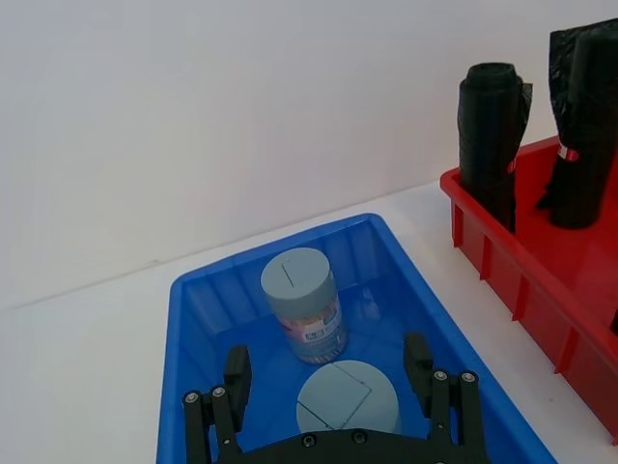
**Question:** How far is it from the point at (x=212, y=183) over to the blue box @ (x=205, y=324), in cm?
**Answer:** 15.4

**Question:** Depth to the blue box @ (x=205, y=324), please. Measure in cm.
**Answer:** 30.6

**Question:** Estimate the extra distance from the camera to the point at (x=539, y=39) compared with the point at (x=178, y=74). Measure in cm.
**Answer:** 5.1

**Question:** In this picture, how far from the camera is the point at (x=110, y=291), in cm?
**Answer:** 41.1

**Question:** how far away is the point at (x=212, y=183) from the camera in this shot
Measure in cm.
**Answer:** 39.5

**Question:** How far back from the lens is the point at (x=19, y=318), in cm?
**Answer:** 40.5

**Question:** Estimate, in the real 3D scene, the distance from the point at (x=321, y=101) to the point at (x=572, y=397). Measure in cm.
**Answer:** 30.8

